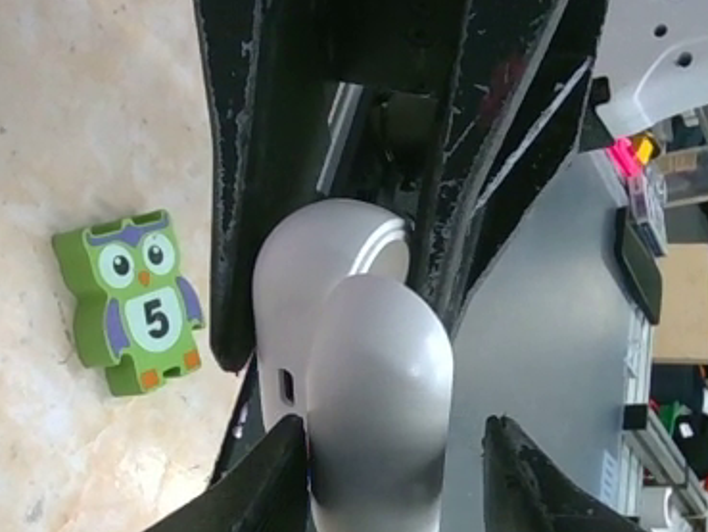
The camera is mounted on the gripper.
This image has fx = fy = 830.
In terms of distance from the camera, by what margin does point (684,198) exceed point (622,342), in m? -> 0.169
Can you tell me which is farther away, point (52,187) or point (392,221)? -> point (52,187)
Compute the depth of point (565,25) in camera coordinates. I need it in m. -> 0.153
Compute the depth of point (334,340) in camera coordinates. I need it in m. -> 0.125
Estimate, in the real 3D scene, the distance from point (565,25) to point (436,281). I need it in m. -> 0.053
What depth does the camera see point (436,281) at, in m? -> 0.145
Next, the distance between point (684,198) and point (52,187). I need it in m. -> 0.902
